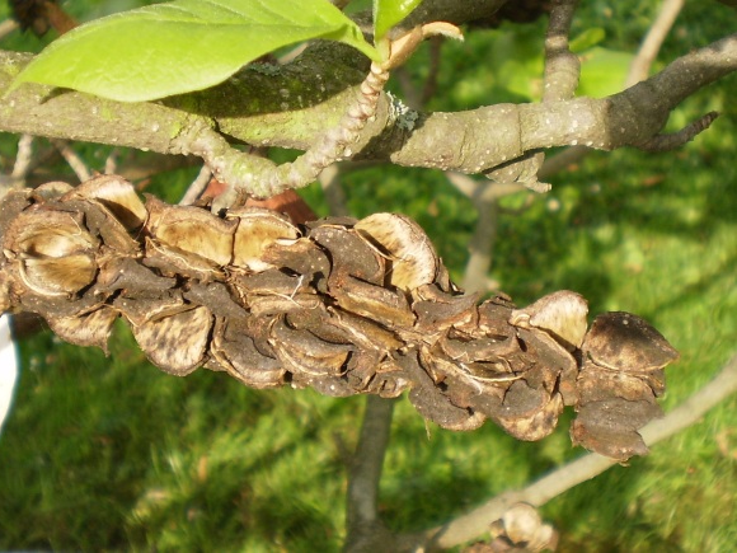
Looking through the camera, the thin branch at x=679, y=135 is about 24 centimeters away.
From the viewpoint of this photo, the point at x=217, y=50 is 15 centimeters away.
The distance between the lens and the point at x=242, y=355 is 18 centimeters.
The image puts the point at x=329, y=346 at a depth of 17 centimeters.
In this image, the depth of the point at x=125, y=46 is roughly 15 centimeters.
The thin branch at x=679, y=135 and the point at x=217, y=50 are 11 centimeters apart.
